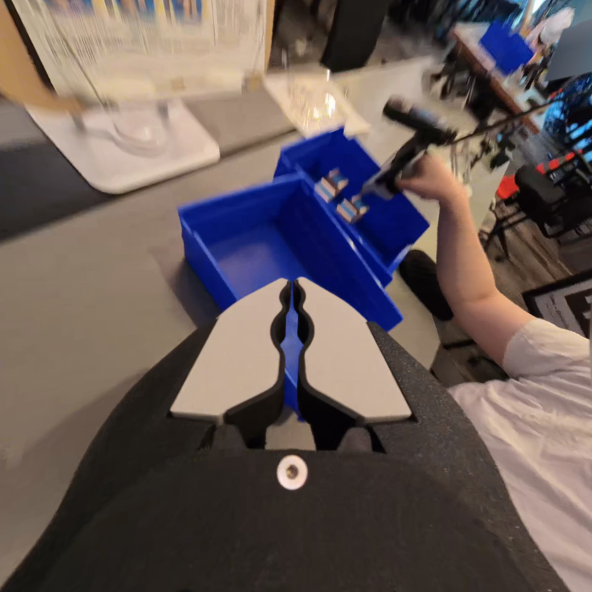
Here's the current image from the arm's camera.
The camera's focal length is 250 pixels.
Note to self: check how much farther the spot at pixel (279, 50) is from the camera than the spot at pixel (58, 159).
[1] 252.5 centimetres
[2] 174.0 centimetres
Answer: [2] 174.0 centimetres
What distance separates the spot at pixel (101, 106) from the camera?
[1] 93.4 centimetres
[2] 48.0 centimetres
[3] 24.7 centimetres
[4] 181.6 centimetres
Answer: [3] 24.7 centimetres
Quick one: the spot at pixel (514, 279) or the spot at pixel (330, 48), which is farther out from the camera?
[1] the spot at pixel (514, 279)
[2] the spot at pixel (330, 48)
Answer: [1] the spot at pixel (514, 279)
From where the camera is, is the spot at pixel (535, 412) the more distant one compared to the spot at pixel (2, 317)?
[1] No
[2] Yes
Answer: [2] Yes
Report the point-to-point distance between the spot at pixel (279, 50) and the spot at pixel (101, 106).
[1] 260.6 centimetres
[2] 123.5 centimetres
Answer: [1] 260.6 centimetres
